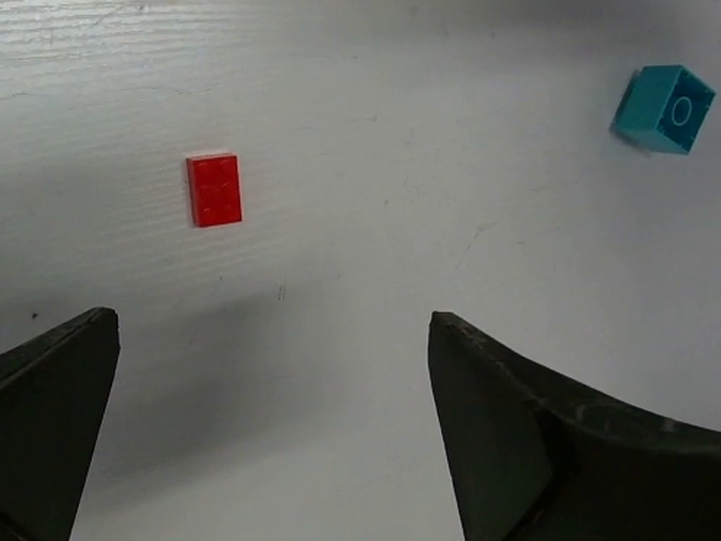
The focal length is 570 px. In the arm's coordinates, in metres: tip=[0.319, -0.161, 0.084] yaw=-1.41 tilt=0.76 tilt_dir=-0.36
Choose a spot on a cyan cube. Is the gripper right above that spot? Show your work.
Cyan cube: pixel (663, 108)
Going straight down, the gripper lands at: (196, 263)
Error right in the picture ≈ 0.212 m
Error up in the picture ≈ 0.056 m
Picture right, in the arm's axes = (cos(yaw), sin(yaw)) = (cos(-1.41), sin(-1.41)) = (0.160, -0.987)
Picture up, in the arm's axes = (-sin(yaw), cos(yaw)) = (0.987, 0.160)
Move = error right * picture right + error up * picture up = 0.212 * (0.160, -0.987) + 0.056 * (0.987, 0.160) = (0.089, -0.200) m
New position = tip + move = (0.319, -0.161) + (0.089, -0.200) = (0.408, -0.361) m
Distance to move = sqrt(0.089^2 + (-0.200)^2) = 0.219 m
Lined up (within 0.02 m)? 0.219 >= 0.02, so no
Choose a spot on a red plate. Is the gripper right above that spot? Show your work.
Red plate: pixel (214, 188)
Going straight down, the gripper lands at: (196, 263)
Error right in the picture ≈ 0.006 m
Error up in the picture ≈ 0.028 m
Picture right, in the arm's axes = (cos(yaw), sin(yaw)) = (cos(-1.41), sin(-1.41)) = (0.160, -0.987)
Picture up, in the arm's axes = (-sin(yaw), cos(yaw)) = (0.987, 0.160)
Move = error right * picture right + error up * picture up = 0.006 * (0.160, -0.987) + 0.028 * (0.987, 0.160) = (0.029, -0.001) m
New position = tip + move = (0.319, -0.161) + (0.029, -0.001) = (0.348, -0.162) m
Distance to move = sqrt(0.029^2 + (-0.001)^2) = 0.029 m
Lined up (within 0.02 m)? 0.029 >= 0.02, so no
